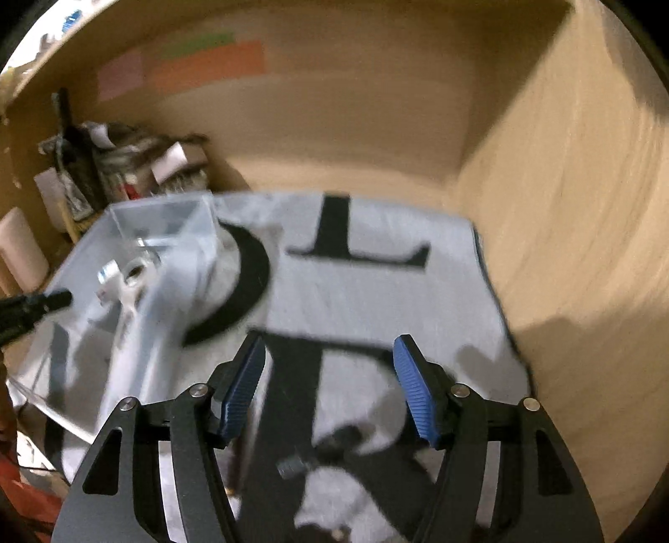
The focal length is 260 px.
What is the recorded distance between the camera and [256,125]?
35.3 cm

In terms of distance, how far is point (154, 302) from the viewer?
0.218 metres

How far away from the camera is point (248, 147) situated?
0.380m

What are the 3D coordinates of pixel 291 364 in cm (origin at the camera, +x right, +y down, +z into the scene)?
(-3.1, 7.2, 20.3)

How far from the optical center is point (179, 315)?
229 mm

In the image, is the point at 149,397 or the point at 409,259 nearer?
the point at 149,397

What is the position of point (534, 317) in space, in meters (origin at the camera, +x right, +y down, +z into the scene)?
(0.189, 0.037, 0.179)

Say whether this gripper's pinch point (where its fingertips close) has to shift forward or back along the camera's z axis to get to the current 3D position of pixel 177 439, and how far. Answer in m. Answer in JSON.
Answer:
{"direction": "back", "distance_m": 0.080}

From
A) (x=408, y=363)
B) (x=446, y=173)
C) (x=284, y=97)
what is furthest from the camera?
(x=446, y=173)

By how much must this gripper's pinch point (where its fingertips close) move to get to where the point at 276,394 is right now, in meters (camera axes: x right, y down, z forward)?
(-0.042, 0.055, 0.054)

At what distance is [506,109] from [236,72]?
38.2cm

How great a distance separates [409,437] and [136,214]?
1.235ft

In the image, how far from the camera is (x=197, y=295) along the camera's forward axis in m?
0.248

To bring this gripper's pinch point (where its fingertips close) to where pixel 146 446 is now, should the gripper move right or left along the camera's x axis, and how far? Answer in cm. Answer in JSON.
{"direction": "left", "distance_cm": 5.7}

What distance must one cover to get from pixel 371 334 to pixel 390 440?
96 millimetres

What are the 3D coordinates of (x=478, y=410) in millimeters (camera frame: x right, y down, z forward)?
(45, 41, 61)

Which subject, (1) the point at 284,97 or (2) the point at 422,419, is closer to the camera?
(2) the point at 422,419

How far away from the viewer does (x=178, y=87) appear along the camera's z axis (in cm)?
29.3

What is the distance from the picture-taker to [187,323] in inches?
8.79

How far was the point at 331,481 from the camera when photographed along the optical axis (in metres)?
0.135

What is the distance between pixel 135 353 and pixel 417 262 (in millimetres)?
314

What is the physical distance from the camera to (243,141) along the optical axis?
37.3 centimetres

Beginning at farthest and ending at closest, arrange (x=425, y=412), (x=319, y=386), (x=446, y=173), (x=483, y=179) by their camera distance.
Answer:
(x=446, y=173)
(x=483, y=179)
(x=319, y=386)
(x=425, y=412)

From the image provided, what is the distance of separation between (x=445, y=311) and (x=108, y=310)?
1.247 ft

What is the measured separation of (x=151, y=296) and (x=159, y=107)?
1.194 ft

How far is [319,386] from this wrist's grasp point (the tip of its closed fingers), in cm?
7.8

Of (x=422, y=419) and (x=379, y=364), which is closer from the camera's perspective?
(x=422, y=419)
